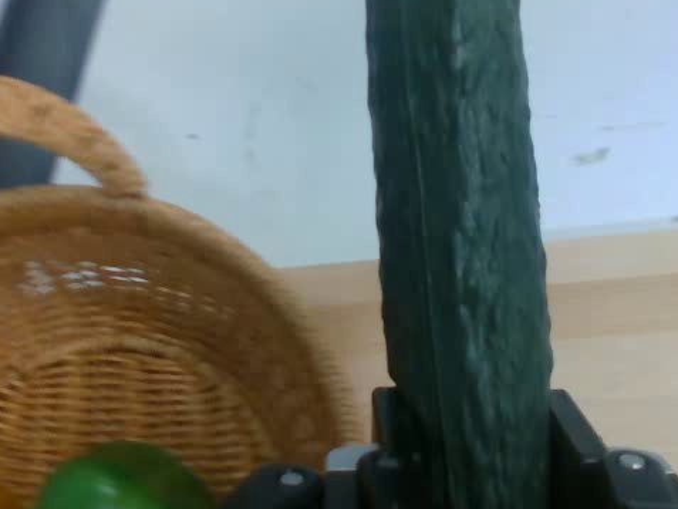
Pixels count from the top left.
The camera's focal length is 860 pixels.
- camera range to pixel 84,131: 306 mm
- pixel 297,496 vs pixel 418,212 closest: pixel 297,496
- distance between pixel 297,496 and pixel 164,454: 203 mm
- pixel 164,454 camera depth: 317 mm
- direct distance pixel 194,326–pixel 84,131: 101 mm
